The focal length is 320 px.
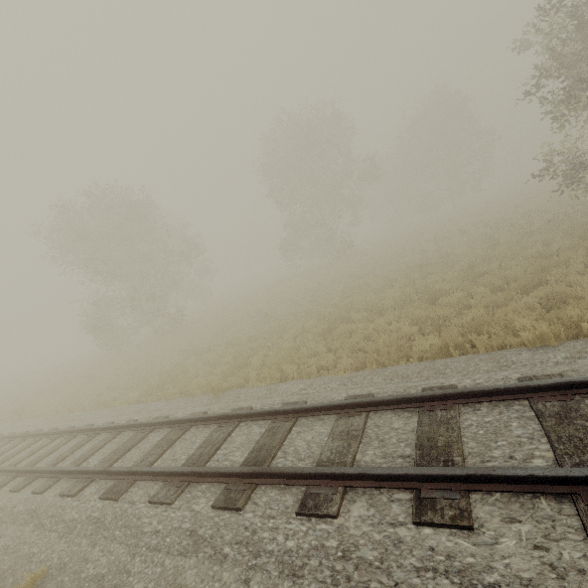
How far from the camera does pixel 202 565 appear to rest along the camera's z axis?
3.85 meters

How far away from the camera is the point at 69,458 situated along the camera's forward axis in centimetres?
809

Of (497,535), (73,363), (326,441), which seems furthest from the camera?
(73,363)

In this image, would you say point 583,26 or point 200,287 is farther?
point 200,287

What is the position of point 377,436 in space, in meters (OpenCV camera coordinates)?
(1.24, 2.10, 4.71)

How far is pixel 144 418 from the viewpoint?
8882mm

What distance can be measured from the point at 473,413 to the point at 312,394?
321 centimetres

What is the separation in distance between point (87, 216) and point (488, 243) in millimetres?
25242

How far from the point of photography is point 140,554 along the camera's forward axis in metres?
4.36

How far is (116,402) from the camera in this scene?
12.2 metres

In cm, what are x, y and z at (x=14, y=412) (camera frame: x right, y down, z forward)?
(-1311, 556, 1488)

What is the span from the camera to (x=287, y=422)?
19.3 feet

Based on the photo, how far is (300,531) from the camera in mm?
3649

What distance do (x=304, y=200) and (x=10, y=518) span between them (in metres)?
28.0

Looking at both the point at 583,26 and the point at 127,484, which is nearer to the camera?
the point at 127,484

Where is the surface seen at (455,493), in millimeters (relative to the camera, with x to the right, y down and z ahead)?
(1690, 2084, 3341)

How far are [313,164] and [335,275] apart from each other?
1185 centimetres

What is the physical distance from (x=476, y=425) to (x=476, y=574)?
6.16ft

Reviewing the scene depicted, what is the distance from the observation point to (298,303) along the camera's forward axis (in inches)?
759

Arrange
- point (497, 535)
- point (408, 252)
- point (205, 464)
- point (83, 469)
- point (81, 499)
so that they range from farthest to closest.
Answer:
point (408, 252)
point (83, 469)
point (81, 499)
point (205, 464)
point (497, 535)

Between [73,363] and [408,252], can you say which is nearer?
[408,252]
